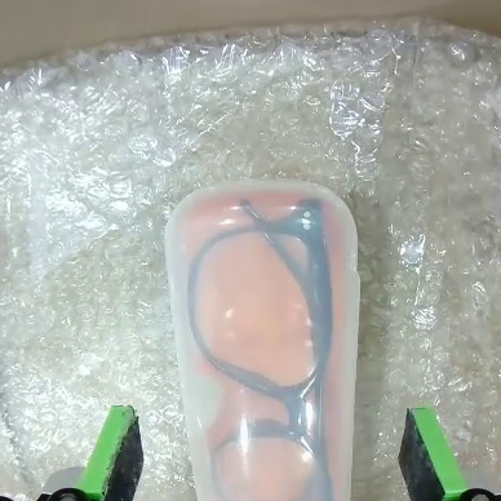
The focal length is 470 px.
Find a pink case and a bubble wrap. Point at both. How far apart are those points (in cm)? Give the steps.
Pink case: at (262, 395), depth ≈ 16.8 cm
Bubble wrap: at (63, 214), depth ≈ 16.8 cm
Difference in the image plane ≈ 10.5 cm
Depth difference = 16.8 - 16.8 = 0.0 cm
Total distance = √(difference in the image plane² + depth difference²) = √(10.5² + 0.0²) = 10.5 cm
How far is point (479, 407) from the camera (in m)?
0.169
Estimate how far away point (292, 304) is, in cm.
15.9
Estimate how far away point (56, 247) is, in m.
0.172
